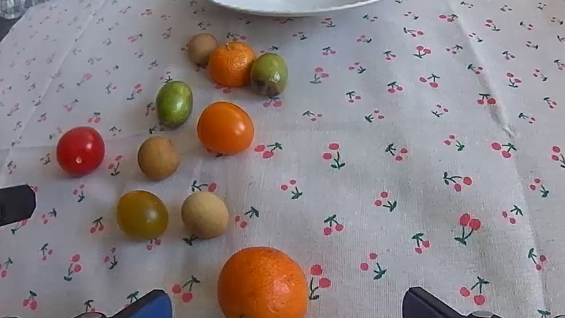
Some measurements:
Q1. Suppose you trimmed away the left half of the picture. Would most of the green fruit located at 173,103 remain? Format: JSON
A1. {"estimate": "no"}

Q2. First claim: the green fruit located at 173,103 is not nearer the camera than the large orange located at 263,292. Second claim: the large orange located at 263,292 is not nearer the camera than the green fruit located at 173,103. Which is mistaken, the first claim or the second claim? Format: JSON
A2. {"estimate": "the second claim"}

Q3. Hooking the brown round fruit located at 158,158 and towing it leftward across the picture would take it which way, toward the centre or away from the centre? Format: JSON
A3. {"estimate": "away from the centre"}

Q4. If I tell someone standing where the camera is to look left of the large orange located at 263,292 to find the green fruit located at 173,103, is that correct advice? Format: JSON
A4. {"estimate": "yes"}

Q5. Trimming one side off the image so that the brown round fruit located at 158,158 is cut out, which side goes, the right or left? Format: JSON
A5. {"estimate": "left"}

